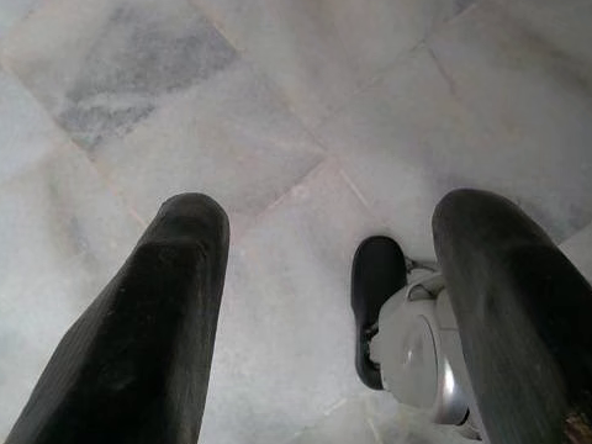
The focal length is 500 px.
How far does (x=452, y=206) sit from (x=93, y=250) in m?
0.649

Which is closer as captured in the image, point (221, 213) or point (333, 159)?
point (221, 213)

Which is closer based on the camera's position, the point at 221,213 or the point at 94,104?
the point at 221,213

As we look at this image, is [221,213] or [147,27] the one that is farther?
[147,27]

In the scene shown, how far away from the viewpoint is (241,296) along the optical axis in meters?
0.666

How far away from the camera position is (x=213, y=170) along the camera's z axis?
0.659m

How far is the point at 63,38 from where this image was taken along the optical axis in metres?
0.659

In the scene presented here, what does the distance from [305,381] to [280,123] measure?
336 millimetres

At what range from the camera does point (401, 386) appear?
1.101 ft

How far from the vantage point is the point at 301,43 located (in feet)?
2.113

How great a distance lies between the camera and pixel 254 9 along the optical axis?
64.5 cm

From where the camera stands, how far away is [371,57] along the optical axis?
2.103 ft

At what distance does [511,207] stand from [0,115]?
737 millimetres

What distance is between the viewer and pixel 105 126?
2.176 feet

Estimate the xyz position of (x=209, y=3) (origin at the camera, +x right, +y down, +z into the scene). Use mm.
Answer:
(-114, -288, 647)

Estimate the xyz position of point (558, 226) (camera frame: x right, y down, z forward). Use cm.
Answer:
(33.6, 0.5, 64.6)

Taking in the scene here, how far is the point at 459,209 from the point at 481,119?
59.5 cm

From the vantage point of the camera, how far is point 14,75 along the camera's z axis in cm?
66.6

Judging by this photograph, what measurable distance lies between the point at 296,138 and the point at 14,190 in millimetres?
385

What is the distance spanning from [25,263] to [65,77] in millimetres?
255

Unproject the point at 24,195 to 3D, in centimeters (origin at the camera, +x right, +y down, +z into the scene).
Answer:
(-36.5, -3.6, 67.5)
